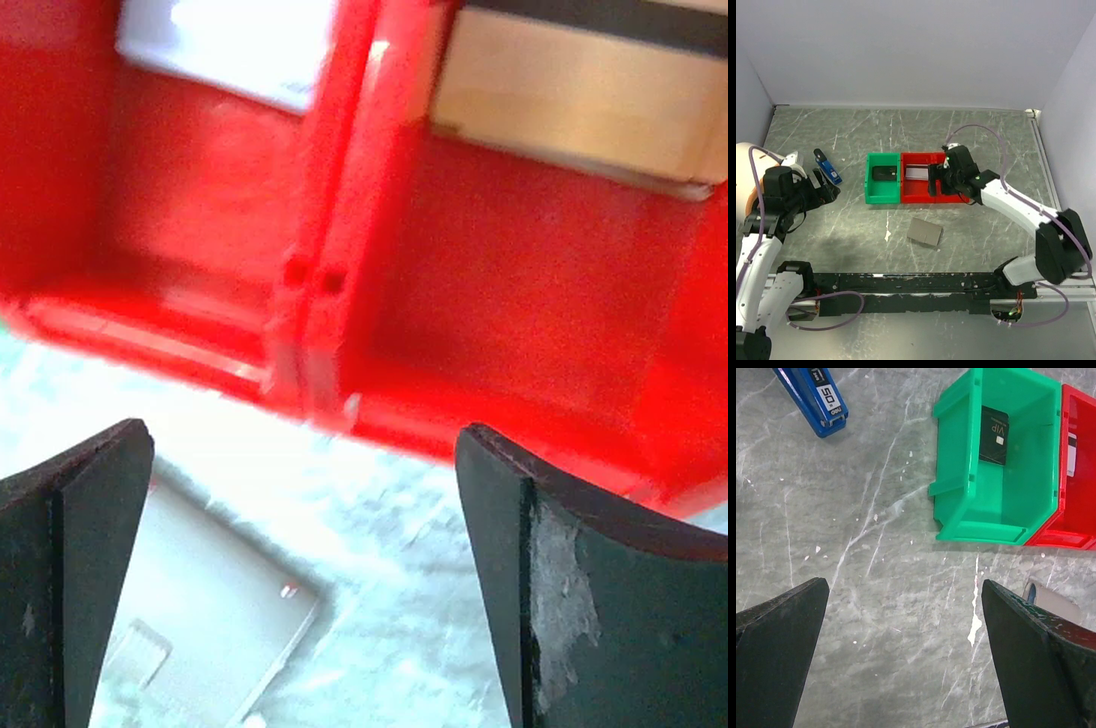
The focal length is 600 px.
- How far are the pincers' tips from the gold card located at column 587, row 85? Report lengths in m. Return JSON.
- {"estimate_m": 0.142}
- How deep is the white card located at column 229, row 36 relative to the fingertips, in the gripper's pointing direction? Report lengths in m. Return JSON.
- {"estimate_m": 0.132}
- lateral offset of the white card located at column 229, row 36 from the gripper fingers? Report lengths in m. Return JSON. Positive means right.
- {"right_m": -0.030}
